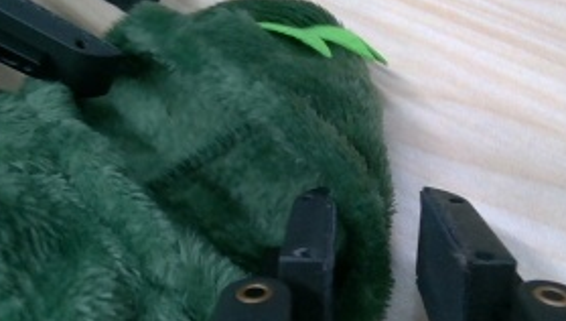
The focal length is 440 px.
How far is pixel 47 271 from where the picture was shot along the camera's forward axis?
0.090m

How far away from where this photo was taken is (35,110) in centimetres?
11.6

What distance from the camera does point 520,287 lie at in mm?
65

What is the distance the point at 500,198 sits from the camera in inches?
4.83

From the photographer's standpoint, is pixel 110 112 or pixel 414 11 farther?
pixel 414 11

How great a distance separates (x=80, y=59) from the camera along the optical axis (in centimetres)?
14.4

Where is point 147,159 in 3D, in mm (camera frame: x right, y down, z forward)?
(-33, 0, 112)

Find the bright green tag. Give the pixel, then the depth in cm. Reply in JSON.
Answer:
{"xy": [321, 41], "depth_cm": 12.1}

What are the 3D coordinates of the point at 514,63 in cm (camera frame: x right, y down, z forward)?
(8.1, -3.4, 14.8)

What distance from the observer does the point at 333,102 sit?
103 mm

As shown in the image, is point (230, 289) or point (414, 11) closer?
point (230, 289)

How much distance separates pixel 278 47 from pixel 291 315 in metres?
0.068

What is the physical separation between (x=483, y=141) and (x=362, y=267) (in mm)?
73

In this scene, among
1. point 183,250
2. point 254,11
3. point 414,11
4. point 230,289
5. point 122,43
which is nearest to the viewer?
point 230,289

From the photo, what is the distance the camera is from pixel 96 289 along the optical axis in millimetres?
87

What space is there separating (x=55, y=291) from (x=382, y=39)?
0.135 metres

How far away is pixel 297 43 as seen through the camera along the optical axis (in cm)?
11.9

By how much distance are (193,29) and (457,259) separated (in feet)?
0.303
